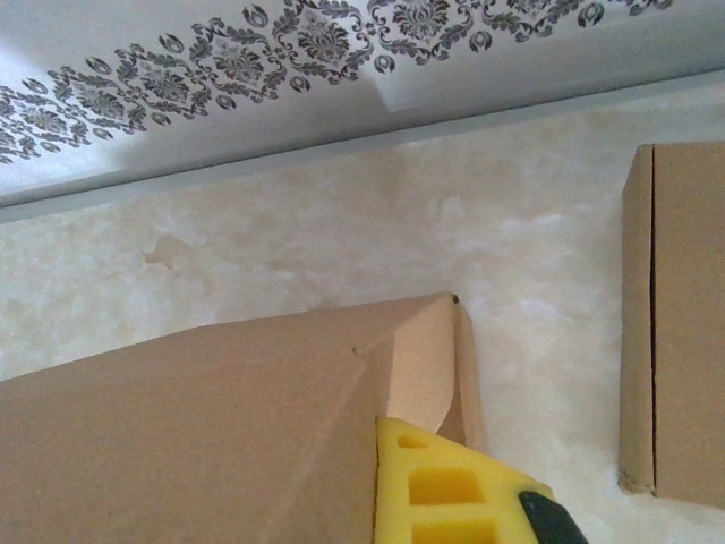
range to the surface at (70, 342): 36.3 centimetres
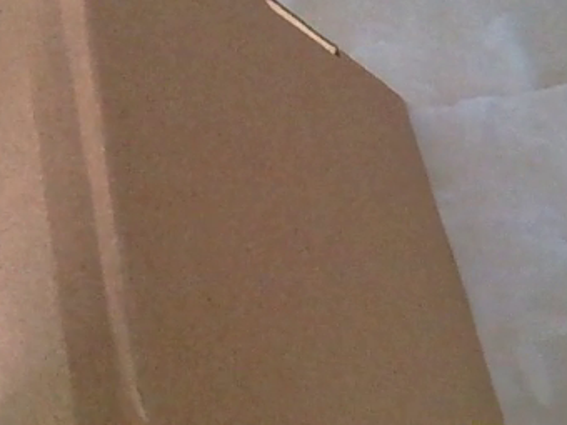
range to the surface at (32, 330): 8.4 centimetres
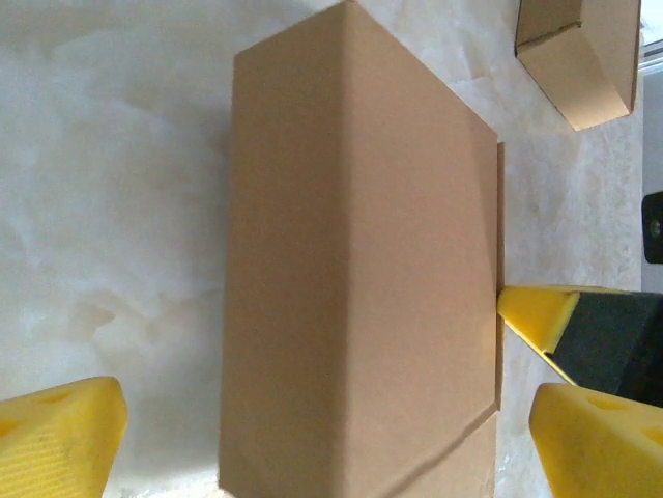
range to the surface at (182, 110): 16.2 centimetres
